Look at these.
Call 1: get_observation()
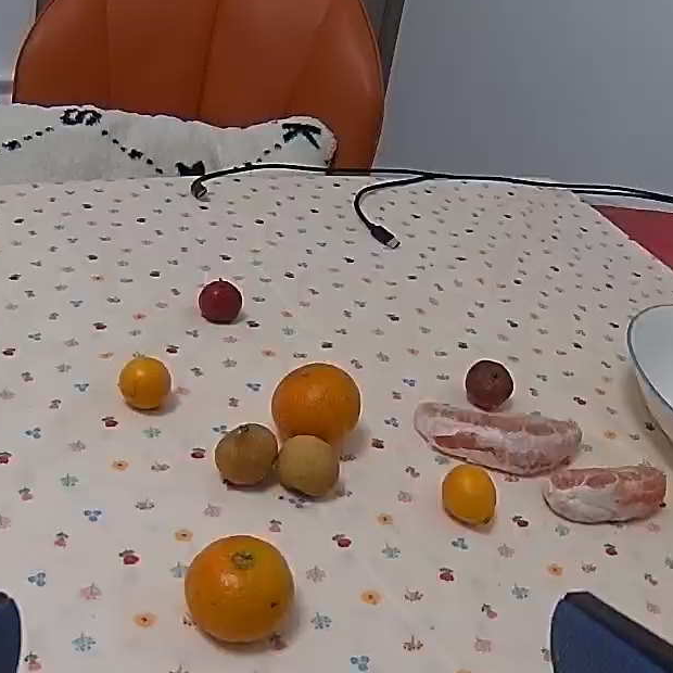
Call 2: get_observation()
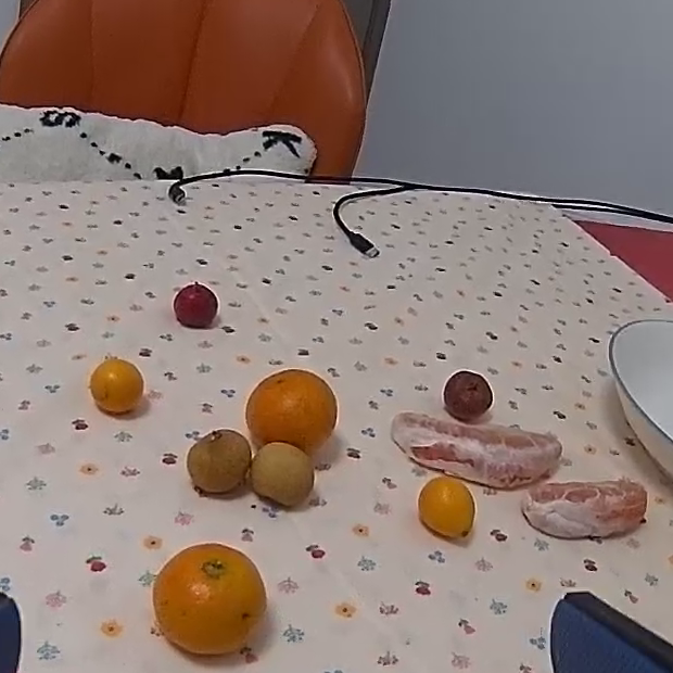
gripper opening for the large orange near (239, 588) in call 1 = 39 mm
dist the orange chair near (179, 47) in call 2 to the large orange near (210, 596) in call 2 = 924 mm
